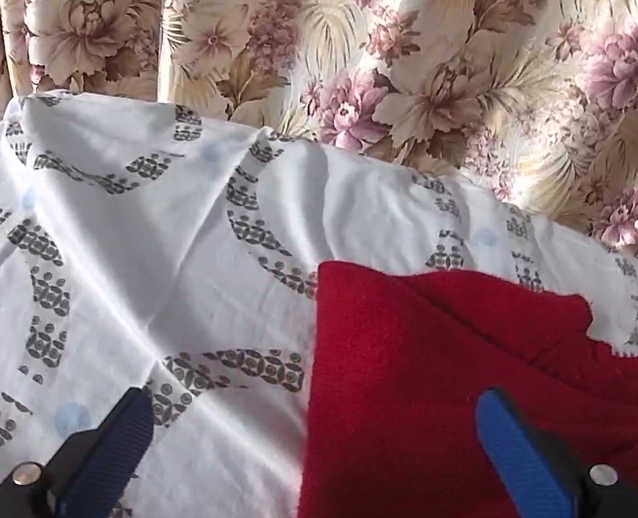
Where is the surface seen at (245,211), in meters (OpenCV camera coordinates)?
(-0.043, -0.028, 0.237)

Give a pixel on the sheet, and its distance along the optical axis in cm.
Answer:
(45, 245), 18.9 cm

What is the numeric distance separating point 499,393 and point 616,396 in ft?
0.550

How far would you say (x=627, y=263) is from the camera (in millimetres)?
305

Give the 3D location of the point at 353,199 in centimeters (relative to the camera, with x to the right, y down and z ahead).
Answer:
(2.3, -3.9, 26.6)

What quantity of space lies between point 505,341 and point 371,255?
0.299 ft

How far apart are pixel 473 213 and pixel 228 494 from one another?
0.239m

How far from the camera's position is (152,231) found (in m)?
0.212

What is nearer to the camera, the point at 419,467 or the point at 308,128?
the point at 419,467

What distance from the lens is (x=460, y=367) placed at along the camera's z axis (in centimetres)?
17.3

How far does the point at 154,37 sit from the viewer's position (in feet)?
1.624

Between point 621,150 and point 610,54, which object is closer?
point 610,54

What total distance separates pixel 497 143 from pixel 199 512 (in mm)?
507

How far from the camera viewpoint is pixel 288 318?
7.73 inches

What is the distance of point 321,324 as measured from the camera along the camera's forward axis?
0.187 meters

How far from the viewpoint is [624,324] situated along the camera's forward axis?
25.3 cm

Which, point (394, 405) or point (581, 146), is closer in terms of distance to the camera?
point (394, 405)

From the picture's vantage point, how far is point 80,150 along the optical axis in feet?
0.763
